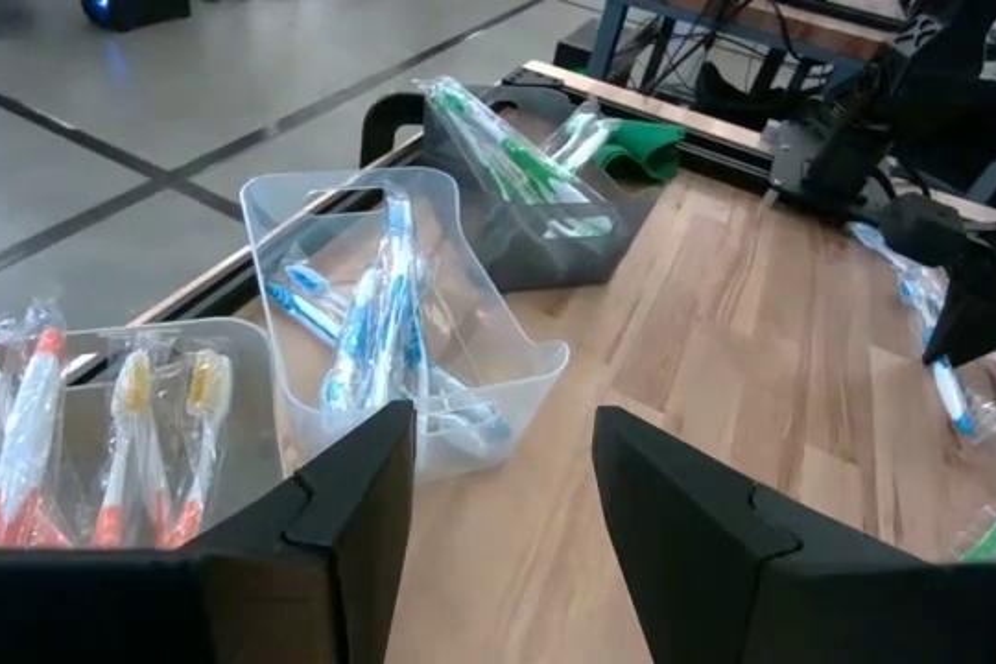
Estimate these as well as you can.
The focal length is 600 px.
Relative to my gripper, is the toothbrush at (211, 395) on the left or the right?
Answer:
left
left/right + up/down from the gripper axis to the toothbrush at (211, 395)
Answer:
11.4 centimeters to the left; 5.5 centimeters down
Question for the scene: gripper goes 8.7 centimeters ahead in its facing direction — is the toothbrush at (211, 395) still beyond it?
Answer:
yes
